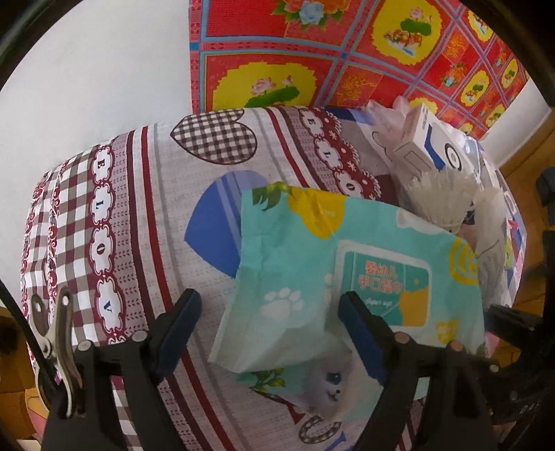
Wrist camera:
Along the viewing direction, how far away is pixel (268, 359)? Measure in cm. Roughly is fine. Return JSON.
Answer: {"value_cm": 10}
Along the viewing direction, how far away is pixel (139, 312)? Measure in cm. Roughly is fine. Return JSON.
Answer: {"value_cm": 11}
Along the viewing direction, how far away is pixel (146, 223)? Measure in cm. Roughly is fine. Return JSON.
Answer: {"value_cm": 13}
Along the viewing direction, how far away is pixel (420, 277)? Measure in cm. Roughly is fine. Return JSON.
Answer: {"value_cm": 13}
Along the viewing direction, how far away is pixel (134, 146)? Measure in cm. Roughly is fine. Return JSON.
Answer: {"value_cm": 15}
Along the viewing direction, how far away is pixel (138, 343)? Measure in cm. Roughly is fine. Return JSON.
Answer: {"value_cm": 6}
